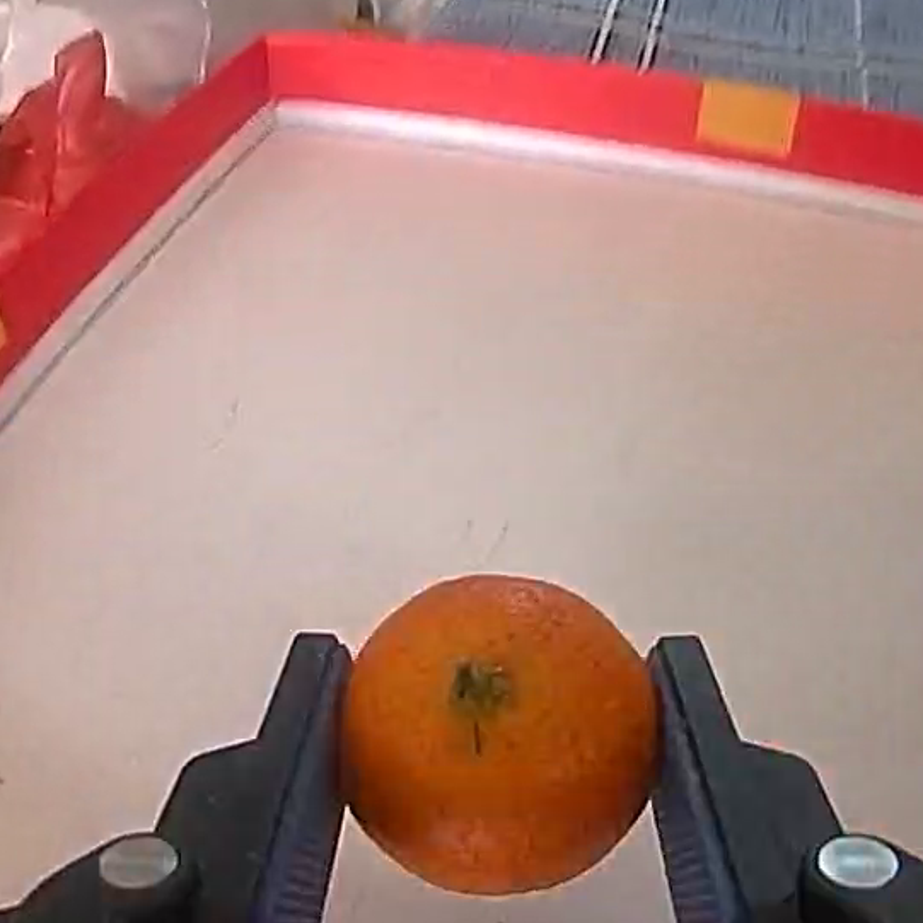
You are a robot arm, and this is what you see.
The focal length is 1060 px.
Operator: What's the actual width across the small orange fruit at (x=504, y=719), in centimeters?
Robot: About 3.1 centimeters
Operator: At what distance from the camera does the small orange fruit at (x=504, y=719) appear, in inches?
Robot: About 3.7 inches
